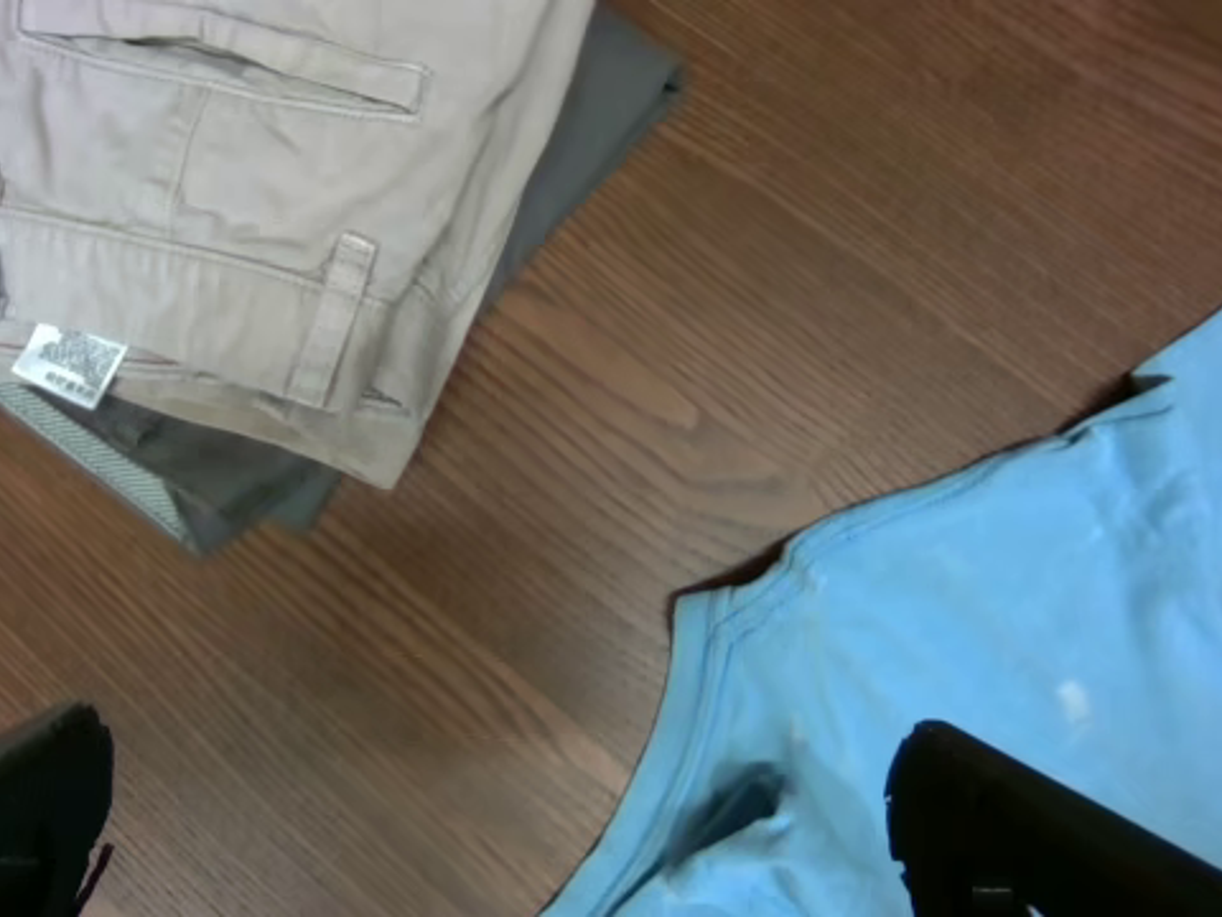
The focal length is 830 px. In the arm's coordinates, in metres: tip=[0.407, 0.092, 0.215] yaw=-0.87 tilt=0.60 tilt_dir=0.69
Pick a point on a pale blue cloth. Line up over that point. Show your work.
Pale blue cloth: at (1060, 602)
Where the gripper would land: (502, 632)
Gap right in the image ≈ 0.209 m
Gap up in the image ≈ 0.012 m
Image right, in the arm's axes = (cos(yaw), sin(yaw)) = (cos(-0.87), sin(-0.87)) = (0.645, -0.764)
Image up, in the arm's axes = (-sin(yaw), cos(yaw)) = (0.764, 0.645)
Move = gap right · image right + gap up · image up = 0.209 · (0.645, -0.764) + 0.012 · (0.764, 0.645) = (0.144, -0.152) m
New position = tip + move = (0.407, 0.092) + (0.144, -0.152) = (0.551, -0.060) m
Length of the move = √(0.144² + (-0.152)²) = 0.209 m
Already lined up (within 0.02 m)? 0.209 ≥ 0.02, so no
